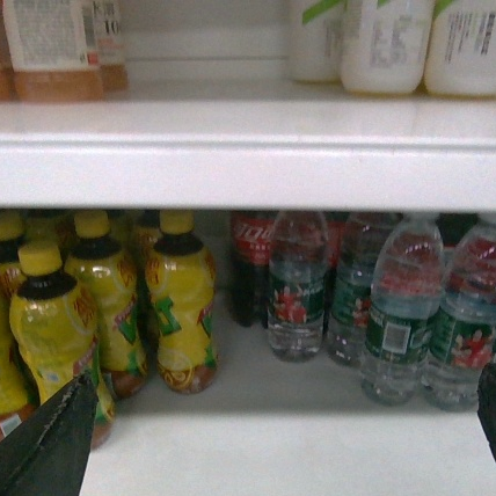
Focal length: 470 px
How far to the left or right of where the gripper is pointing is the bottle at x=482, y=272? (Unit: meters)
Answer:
Right by 0.203 meters
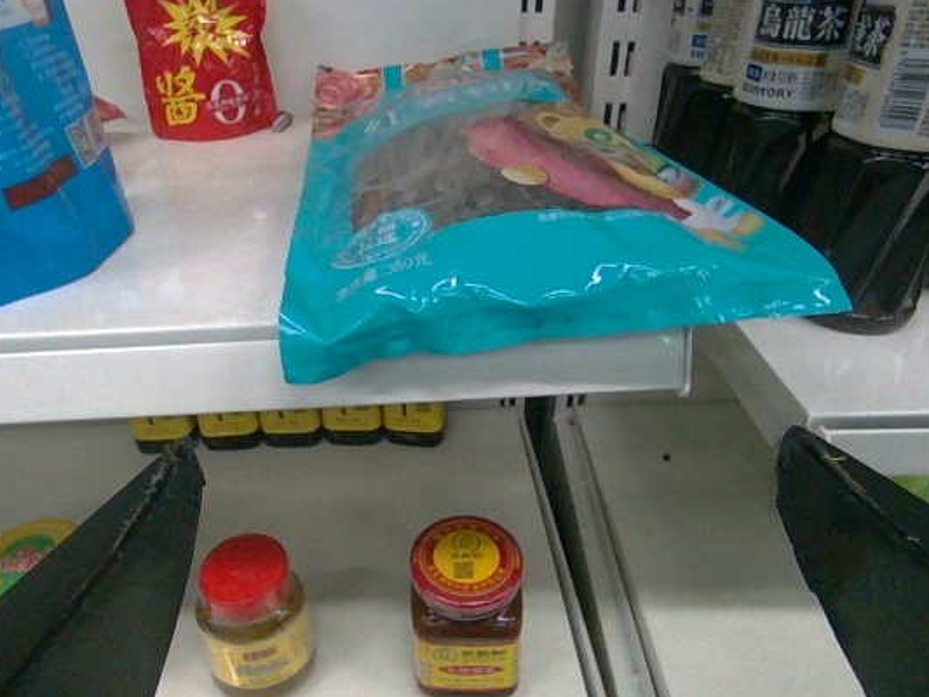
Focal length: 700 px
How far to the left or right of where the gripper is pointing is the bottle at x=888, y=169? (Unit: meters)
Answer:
Right by 0.220 meters
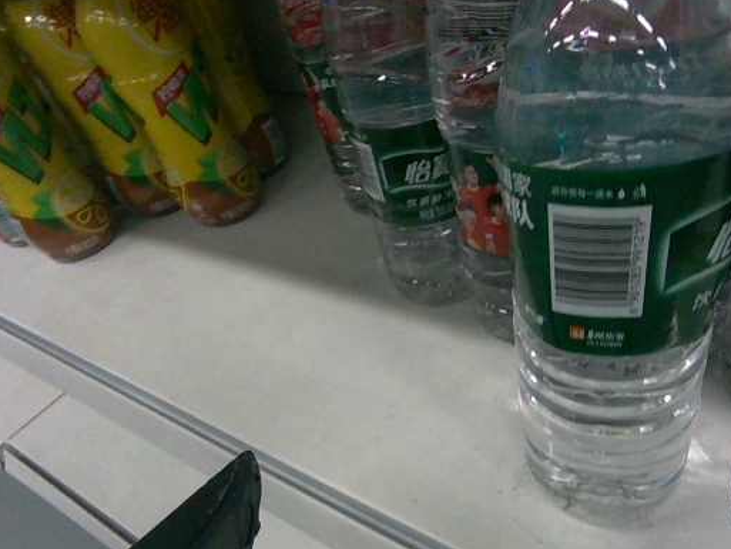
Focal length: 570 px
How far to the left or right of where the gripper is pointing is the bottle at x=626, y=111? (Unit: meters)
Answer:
Right by 0.028 meters
